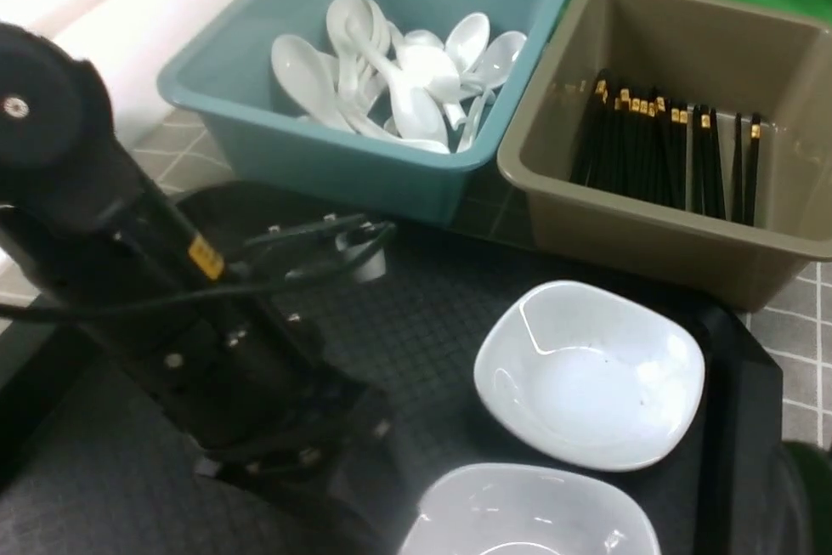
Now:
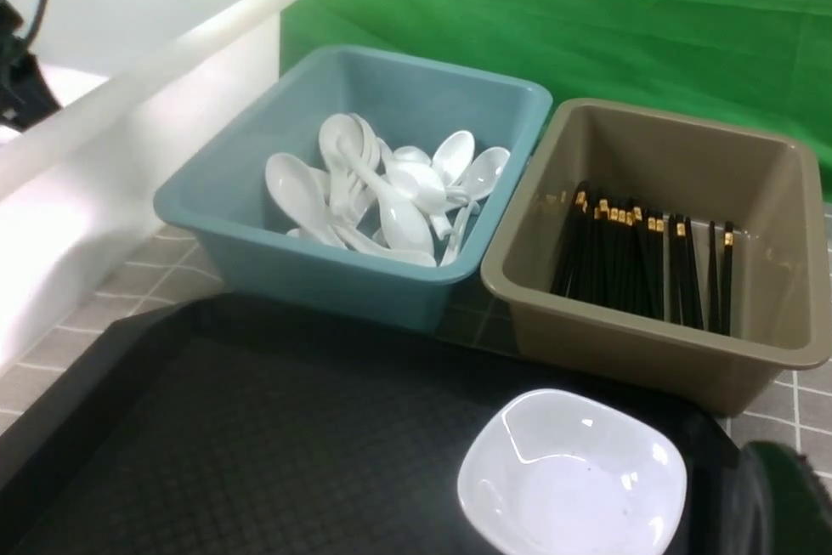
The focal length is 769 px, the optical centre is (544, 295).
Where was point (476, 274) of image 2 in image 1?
[492, 163]
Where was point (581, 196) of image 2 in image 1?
[601, 86]
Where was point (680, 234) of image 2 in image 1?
[704, 126]
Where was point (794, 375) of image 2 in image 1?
[818, 270]
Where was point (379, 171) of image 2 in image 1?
[390, 56]
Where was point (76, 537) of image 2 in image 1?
[96, 419]
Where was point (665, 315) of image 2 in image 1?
[686, 205]
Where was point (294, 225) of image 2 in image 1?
[302, 112]
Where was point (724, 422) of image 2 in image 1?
[745, 317]
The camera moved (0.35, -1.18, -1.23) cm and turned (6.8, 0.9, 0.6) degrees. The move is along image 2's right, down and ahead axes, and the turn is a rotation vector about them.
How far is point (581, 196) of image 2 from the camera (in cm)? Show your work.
Match in image 1: (601, 86)
Lens distortion: small
Without the rotation = (601, 86) rotated by (-6.8, -0.9, -0.6) degrees = (586, 181)
Shift in y = 181 - 196 = -15 px
Pixels from centre = 181 - 295 = -114 px
Depth = (focal length × move down - pixels from centre × move ahead) / shift = (769 × (-1.18) - (-114) × (-1.23)) / (-15) = (-907.42 - 140.22) / (-15) = -1047.64 / (-15) = 69.8 cm
